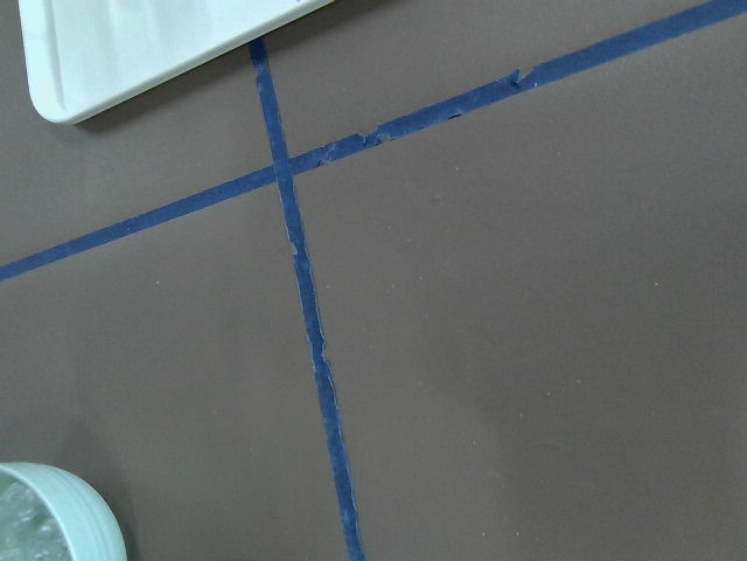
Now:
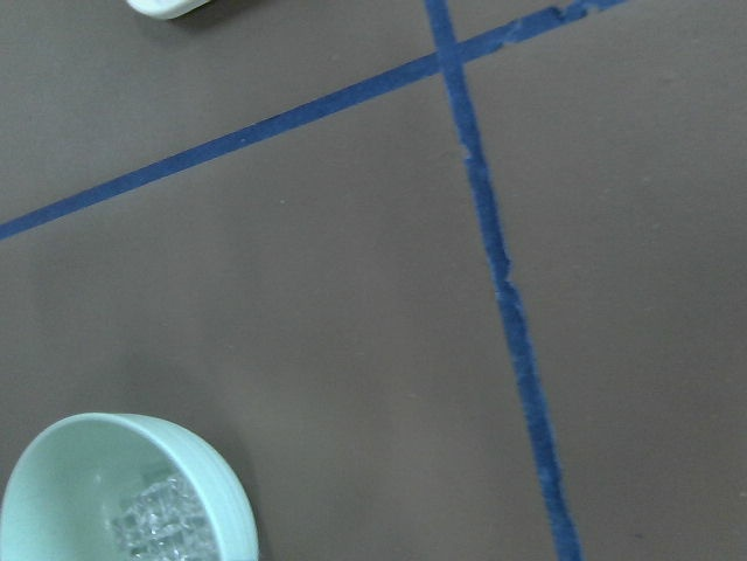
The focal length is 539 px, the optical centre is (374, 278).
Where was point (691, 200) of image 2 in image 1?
[451, 296]
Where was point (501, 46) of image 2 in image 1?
[321, 163]
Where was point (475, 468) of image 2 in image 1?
[296, 510]
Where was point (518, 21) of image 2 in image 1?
[332, 145]
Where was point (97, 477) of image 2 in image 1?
[3, 513]
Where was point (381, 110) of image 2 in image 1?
[232, 210]
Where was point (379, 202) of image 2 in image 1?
[230, 286]
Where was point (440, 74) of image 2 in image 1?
[276, 183]
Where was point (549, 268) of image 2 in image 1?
[351, 346]
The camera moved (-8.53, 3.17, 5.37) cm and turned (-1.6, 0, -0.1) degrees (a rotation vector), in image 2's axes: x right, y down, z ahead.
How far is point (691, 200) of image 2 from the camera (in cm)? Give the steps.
Match in image 1: (451, 296)
Lens distortion: small
Corrected for the turn = (451, 296) rotated by (1.6, 0, 0.1) degrees = (451, 281)
Disparity in x = 451 − 691 = -240 px
Pixels from centre = 451 − 374 = 77 px
Depth = (focal length × move right − pixels from centre × move ahead) / disparity = (539 × (-8.53) − 77 × 5.37) / (-240) = (-4597.67 − 413.49) / (-240) = -5011.16 / (-240) = 20.9 cm
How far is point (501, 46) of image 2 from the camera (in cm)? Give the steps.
Match in image 1: (321, 163)
Lens distortion: small
Corrected for the turn = (321, 163) rotated by (1.6, 0, 0.1) degrees = (321, 147)
Disparity in x = 321 − 501 = -180 px
Pixels from centre = 321 − 374 = -53 px
Depth = (focal length × move right − pixels from centre × move ahead) / disparity = (539 × (-8.53) − (-53) × 5.37) / (-180) = (-4597.67 − (-284.61)) / (-180) = -4313.06 / (-180) = 24.0 cm
